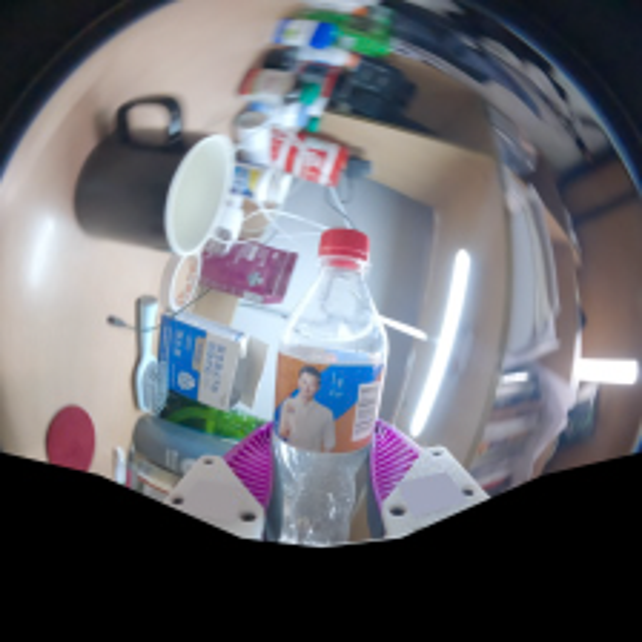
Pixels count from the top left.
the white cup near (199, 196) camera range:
14.7 cm
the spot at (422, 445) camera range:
37.1 cm
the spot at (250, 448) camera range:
10.0 cm
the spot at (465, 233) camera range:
41.8 cm
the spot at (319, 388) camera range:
9.0 cm
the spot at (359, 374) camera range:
9.1 cm
